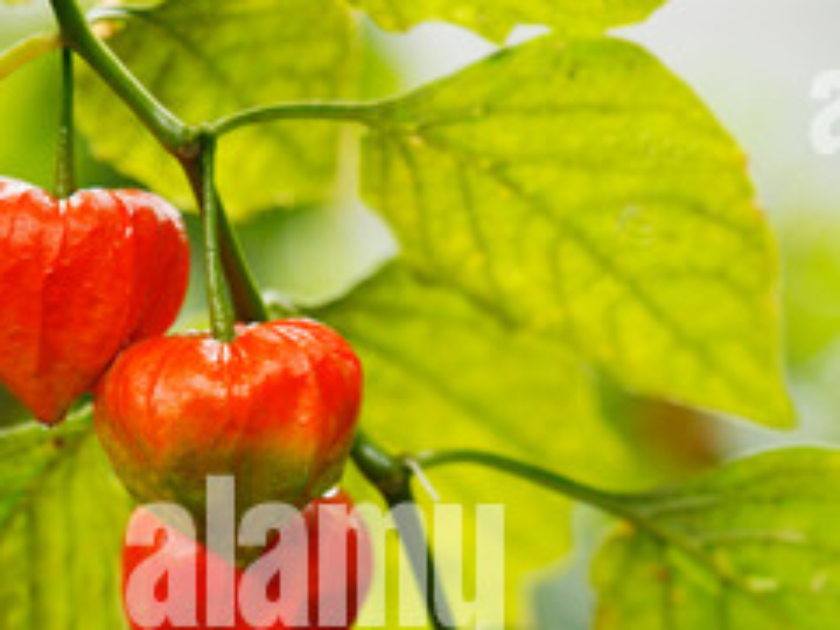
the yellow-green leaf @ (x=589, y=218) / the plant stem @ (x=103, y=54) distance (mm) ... 98
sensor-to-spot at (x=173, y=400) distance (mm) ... 411
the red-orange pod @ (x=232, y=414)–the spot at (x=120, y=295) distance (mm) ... 32
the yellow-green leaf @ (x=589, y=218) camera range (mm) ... 500
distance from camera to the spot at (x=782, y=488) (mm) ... 533
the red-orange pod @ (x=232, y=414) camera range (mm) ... 412
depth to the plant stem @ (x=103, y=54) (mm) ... 453
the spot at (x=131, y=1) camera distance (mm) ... 514
